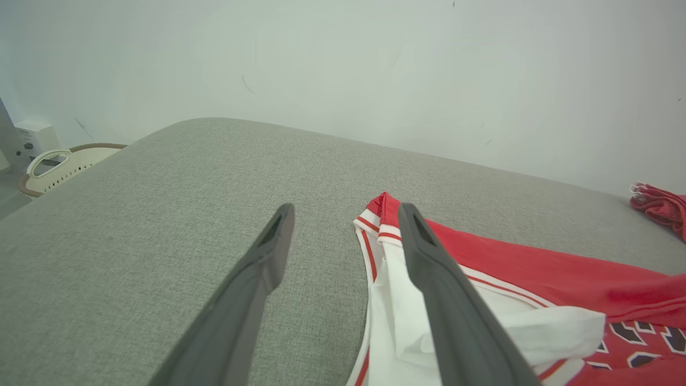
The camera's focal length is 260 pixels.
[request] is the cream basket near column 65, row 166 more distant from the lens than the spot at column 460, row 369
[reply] Yes.
